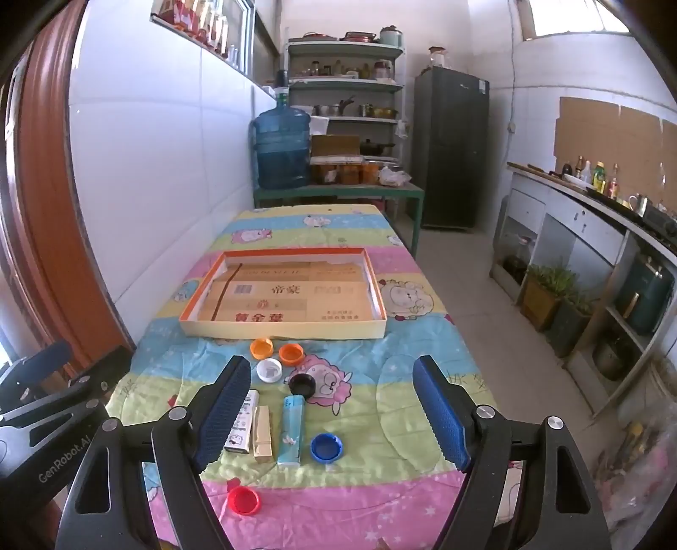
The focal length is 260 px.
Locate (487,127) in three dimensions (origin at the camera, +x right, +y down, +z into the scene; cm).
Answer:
(131.7, -139.5, 163.3)

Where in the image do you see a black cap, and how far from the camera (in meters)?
(301, 385), 0.282 meters

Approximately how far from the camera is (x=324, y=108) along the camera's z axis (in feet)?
5.932

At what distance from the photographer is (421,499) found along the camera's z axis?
17.3 centimetres

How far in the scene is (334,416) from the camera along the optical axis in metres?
0.257

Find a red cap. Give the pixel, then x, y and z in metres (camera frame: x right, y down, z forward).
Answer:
(243,500), at (-0.083, 0.195, 0.171)

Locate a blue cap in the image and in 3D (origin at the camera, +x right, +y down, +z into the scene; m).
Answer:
(326, 447), at (-0.007, 0.156, 0.224)

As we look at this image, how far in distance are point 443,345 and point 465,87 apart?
7.344 ft

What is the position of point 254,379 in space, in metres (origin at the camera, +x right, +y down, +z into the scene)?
(-0.098, 0.110, 0.296)

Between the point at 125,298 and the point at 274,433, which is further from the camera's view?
the point at 125,298

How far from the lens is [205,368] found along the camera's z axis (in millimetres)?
303

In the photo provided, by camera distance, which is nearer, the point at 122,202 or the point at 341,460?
the point at 341,460

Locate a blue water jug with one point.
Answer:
[282, 148]

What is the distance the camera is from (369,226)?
730 millimetres

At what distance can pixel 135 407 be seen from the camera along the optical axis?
0.234 meters

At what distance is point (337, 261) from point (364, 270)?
0.062 m

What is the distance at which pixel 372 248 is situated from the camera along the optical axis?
23.94 inches

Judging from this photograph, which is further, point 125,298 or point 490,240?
point 490,240

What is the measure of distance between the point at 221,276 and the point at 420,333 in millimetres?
380

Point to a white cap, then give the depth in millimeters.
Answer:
(269,370), 307 millimeters

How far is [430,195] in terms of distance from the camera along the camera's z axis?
202.5 cm

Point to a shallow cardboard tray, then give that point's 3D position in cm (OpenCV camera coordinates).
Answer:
(279, 328), at (-7.2, 5.2, 34.1)

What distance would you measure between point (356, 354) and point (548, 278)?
127.0 cm
